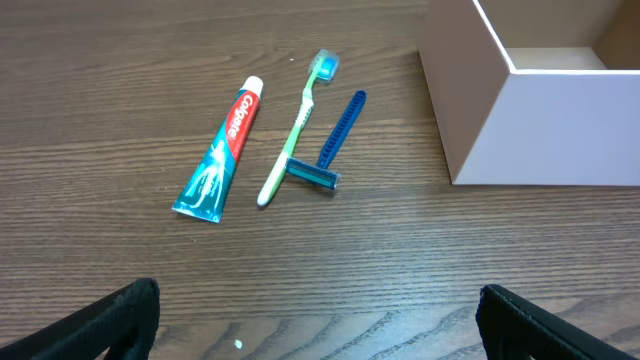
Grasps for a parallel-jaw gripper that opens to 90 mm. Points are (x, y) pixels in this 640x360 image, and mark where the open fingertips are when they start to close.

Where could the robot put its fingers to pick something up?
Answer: [[210, 138], [257, 148]]

